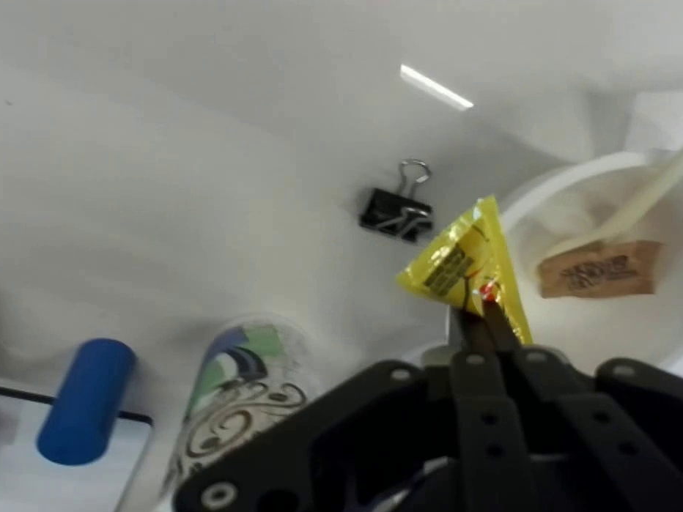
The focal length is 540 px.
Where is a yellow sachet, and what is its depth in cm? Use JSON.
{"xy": [470, 256], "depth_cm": 15.6}
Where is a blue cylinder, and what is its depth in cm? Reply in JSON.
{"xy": [86, 401], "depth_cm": 25.5}
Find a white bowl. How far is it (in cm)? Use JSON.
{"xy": [619, 332], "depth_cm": 32.0}
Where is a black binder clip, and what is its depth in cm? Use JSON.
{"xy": [396, 213], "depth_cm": 27.0}
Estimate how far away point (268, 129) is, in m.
0.245
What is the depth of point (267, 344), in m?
0.274
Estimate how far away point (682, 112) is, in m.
0.256
